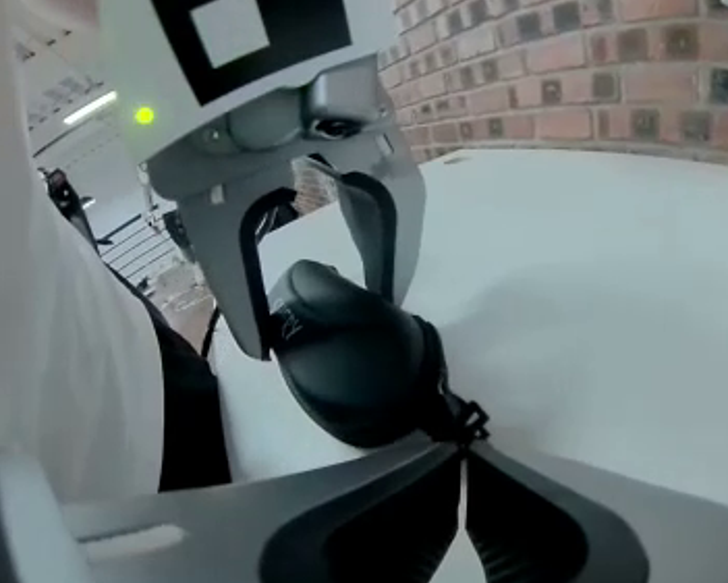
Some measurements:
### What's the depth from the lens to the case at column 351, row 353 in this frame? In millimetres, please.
145 mm

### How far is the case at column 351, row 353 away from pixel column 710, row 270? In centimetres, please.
24.4 cm

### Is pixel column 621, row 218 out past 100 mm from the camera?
Yes

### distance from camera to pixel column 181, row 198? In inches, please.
5.2 in

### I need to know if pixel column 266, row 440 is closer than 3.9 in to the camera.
No

